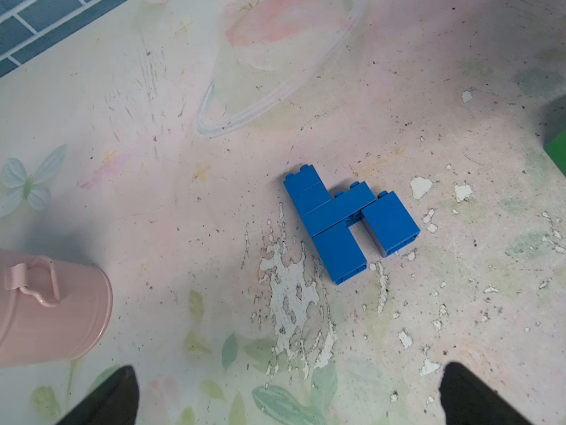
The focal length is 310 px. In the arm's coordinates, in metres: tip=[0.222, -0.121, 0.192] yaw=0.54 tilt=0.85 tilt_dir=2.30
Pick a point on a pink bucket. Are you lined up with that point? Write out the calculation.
Pink bucket: at (49, 306)
Where the gripper would land if it went straight down: (334, 337)
Offset right in the image ≈ -0.227 m
Offset up in the image ≈ 0.023 m
Image right, in the arm's axes = (cos(yaw), sin(yaw)) = (cos(0.54), sin(0.54)) = (0.858, 0.514)
Image up, in the arm's axes = (-sin(yaw), cos(yaw)) = (-0.514, 0.858)
Move = offset right · image right + offset up · image up = -0.227 · (0.858, 0.514) + 0.023 · (-0.514, 0.858) = (-0.207, -0.097) m
Goal = tip + move = (0.222, -0.121) + (-0.207, -0.097) = (0.015, -0.218) m
Distance to move = √((-0.207)² + (-0.097)²) = 0.229 m
Lined up (within 0.02 m)? 0.229 ≥ 0.02, so no
